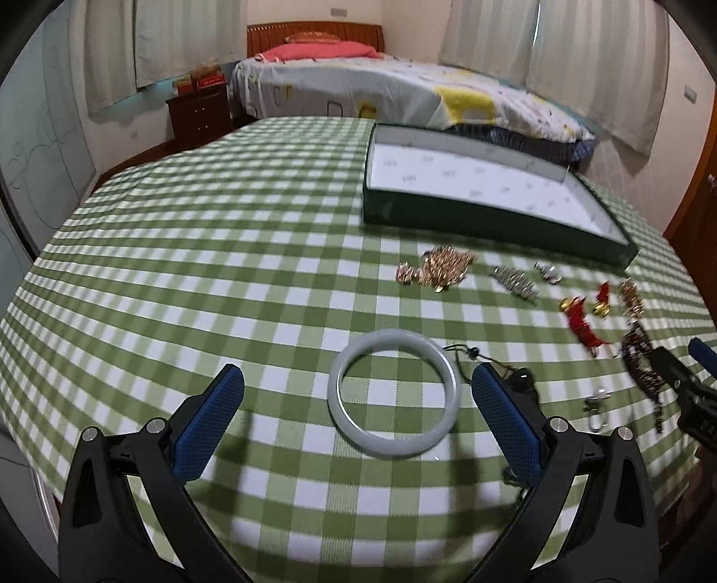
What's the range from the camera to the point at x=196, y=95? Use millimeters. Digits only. 1326
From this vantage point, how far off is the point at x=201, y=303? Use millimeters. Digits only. 168
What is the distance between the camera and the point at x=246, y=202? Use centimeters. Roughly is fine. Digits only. 25
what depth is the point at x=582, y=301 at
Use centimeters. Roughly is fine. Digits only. 17
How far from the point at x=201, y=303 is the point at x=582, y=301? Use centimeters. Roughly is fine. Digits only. 29
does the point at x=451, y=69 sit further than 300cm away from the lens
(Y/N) N.
